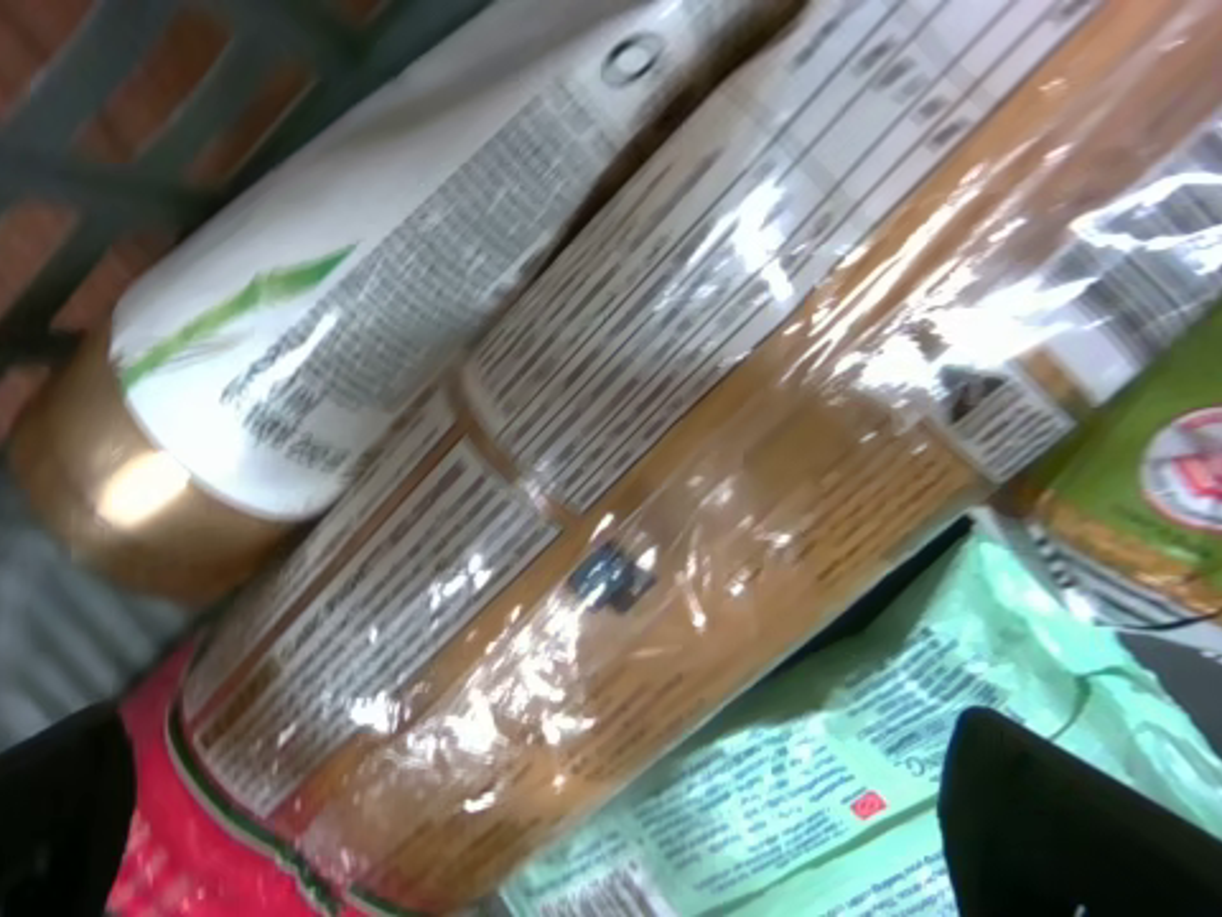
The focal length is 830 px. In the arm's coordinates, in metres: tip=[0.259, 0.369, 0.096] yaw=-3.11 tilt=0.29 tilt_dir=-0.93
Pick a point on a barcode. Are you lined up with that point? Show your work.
Barcode: pixel (1172, 258)
Where the gripper would land: (542, 673)
Error right in the picture: about 0.070 m
Error up in the picture: about 0.057 m
Picture right, in the arm's axes = (cos(yaw), sin(yaw)) = (cos(-3.11), sin(-3.11)) = (-1.000, -0.032)
Picture up, in the arm's axes = (-sin(yaw), cos(yaw)) = (0.032, -1.000)
Move = error right * picture right + error up * picture up = 0.070 * (-1.000, -0.032) + 0.057 * (0.032, -1.000) = (-0.068, -0.059) m
Goal = tip + move = (0.259, 0.369) + (-0.068, -0.059) = (0.191, 0.310) m
Distance to move = sqrt((-0.068)^2 + (-0.059)^2) = 0.090 m
Lined up (within 0.02 m)? 0.090 >= 0.02, so no
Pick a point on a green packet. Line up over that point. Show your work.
Green packet: pixel (777, 824)
Where the gripper would land: (542, 673)
Error right in the picture: about 0.040 m
Error up in the picture: about -0.048 m
Picture right, in the arm's axes = (cos(yaw), sin(yaw)) = (cos(-3.11), sin(-3.11)) = (-1.000, -0.032)
Picture up, in the arm's axes = (-sin(yaw), cos(yaw)) = (0.032, -1.000)
Move = error right * picture right + error up * picture up = 0.040 * (-1.000, -0.032) + (-0.048) * (0.032, -1.000) = (-0.042, 0.047) m
Goal = tip + move = (0.259, 0.369) + (-0.042, 0.047) = (0.217, 0.416) m
Distance to move = sqrt((-0.042)^2 + 0.047^2) = 0.063 m
Lined up to begin with (within 0.02 m)? 0.063 >= 0.02, so no
